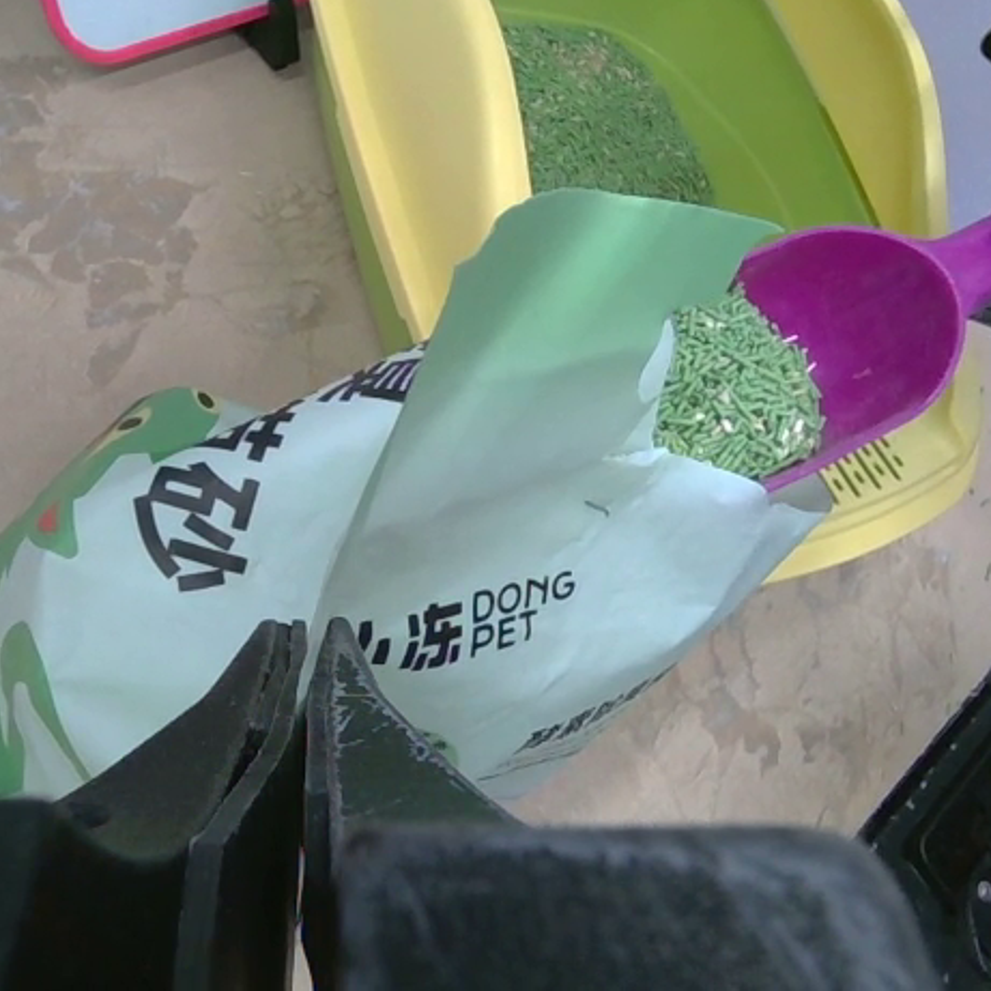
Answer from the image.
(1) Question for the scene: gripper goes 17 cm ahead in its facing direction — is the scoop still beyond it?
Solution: No
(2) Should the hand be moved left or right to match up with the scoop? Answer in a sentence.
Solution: For the scoop, it's right.
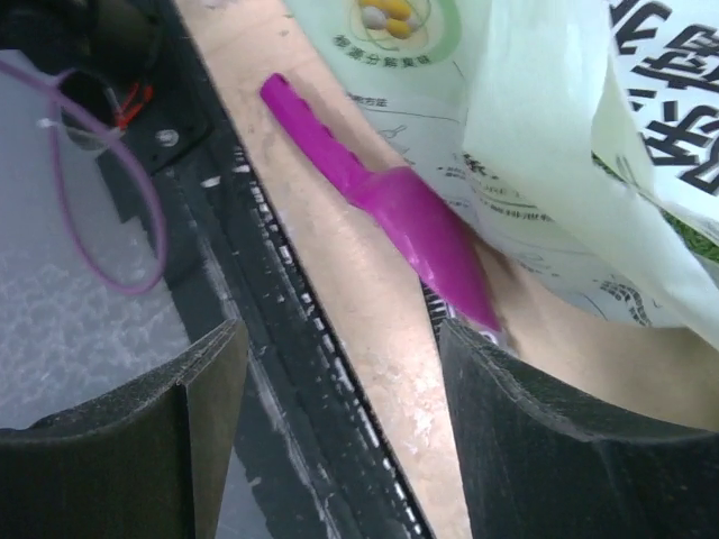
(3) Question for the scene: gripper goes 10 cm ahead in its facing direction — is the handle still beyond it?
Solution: Yes
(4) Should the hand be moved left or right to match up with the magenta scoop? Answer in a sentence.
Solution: For the magenta scoop, it's right.
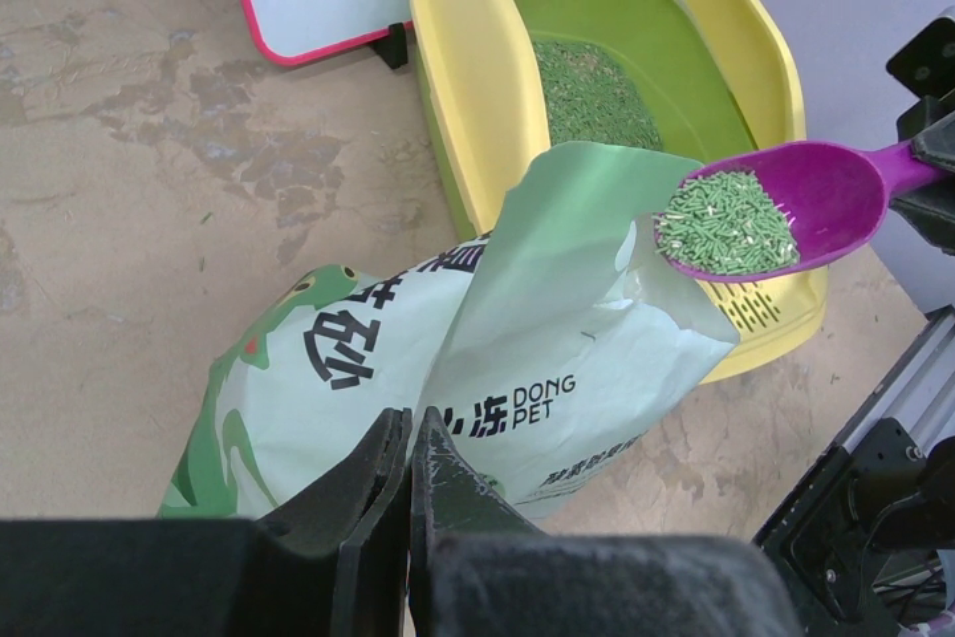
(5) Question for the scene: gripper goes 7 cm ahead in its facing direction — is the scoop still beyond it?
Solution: Yes
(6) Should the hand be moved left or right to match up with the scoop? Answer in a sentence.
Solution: For the scoop, it's right.
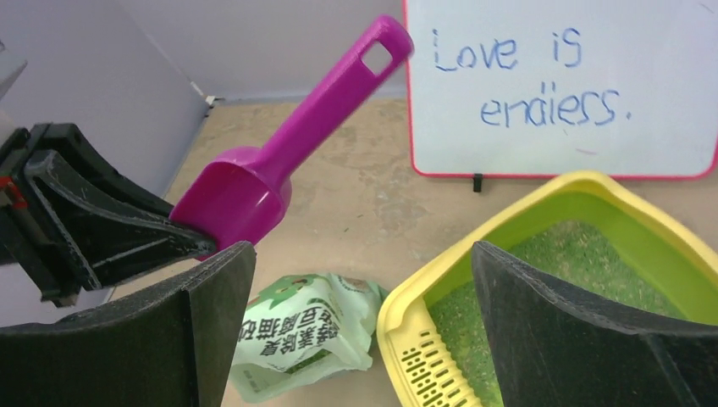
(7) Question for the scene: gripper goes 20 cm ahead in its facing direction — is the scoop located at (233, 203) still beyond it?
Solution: No
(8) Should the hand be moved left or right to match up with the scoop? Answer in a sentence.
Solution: For the scoop, it's left.
